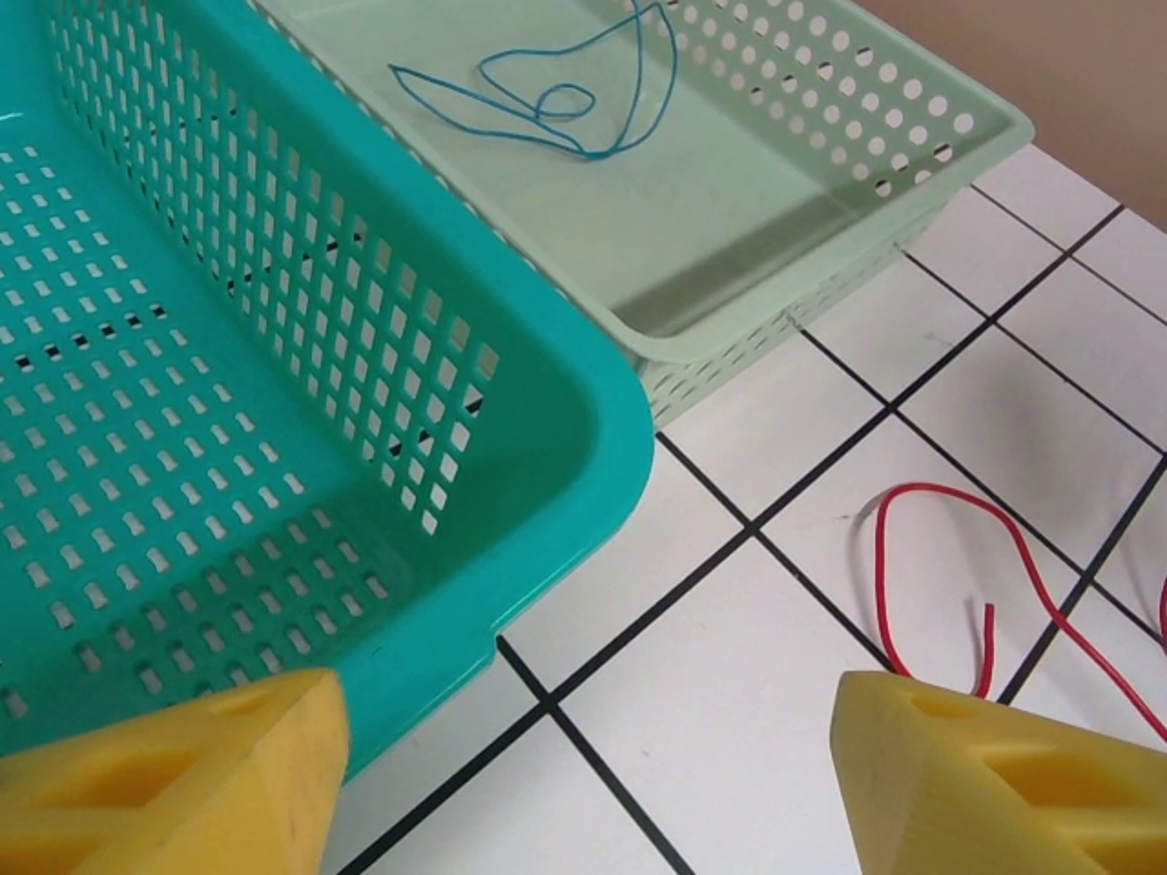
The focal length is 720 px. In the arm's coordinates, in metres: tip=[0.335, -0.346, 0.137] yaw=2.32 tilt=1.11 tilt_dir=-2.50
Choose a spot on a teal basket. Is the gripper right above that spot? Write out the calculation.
Teal basket: at (314, 432)
Where the gripper would land: (488, 840)
Offset right in the image ≈ -0.069 m
Offset up in the image ≈ 0.121 m
Image right, in the arm's axes = (cos(yaw), sin(yaw)) = (cos(2.32), sin(2.32)) = (-0.681, 0.732)
Image up, in the arm's axes = (-sin(yaw), cos(yaw)) = (-0.732, -0.681)
Move = offset right × image right + offset up × image up = -0.069 × (-0.681, 0.732) + 0.121 × (-0.732, -0.681) = (-0.042, -0.133) m
Target = tip + move = (0.335, -0.346) + (-0.042, -0.133) = (0.293, -0.479) m
Distance to move = √((-0.042)² + (-0.133)²) = 0.139 m
Lined up (within 0.02 m)? 0.139 ≥ 0.02, so no
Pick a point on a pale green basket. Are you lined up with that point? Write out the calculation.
Pale green basket: at (815, 137)
Where the gripper would land: (488, 840)
Offset right in the image ≈ 0.148 m
Offset up in the image ≈ 0.335 m
Image right, in the arm's axes = (cos(yaw), sin(yaw)) = (cos(2.32), sin(2.32)) = (-0.681, 0.732)
Image up, in the arm's axes = (-sin(yaw), cos(yaw)) = (-0.732, -0.681)
Move = offset right × image right + offset up × image up = 0.148 × (-0.681, 0.732) + 0.335 × (-0.732, -0.681) = (-0.346, -0.120) m
Target = tip + move = (0.335, -0.346) + (-0.346, -0.120) = (-0.011, -0.466) m
Distance to move = √((-0.346)² + (-0.120)²) = 0.366 m
Lined up (within 0.02 m)? 0.366 ≥ 0.02, so no
